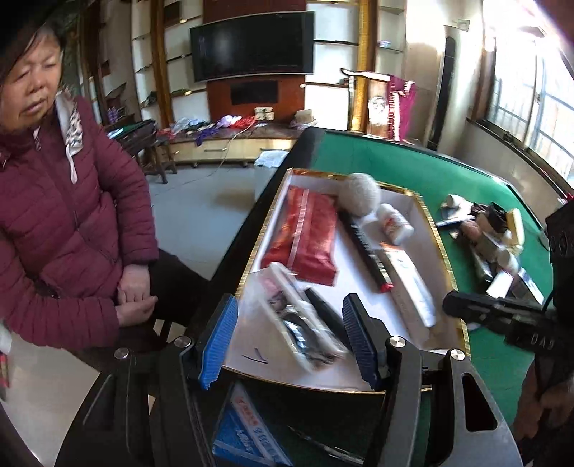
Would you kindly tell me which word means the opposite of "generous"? Stingy
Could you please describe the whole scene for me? A white tray with a gold-coloured rim sits on a green-topped table, holding a red packet, a grey ball, a clear bag and several other items. More small objects are piled on the right of the table, and black gripper parts reach in from the edges. A person in a maroon jacket sits on the left, with a large dark screen on the far side of the room.
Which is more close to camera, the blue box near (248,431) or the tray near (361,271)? The blue box.
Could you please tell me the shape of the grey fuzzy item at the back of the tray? It is round, like a ball.
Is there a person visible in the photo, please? Yes, someone is sitting on the left.
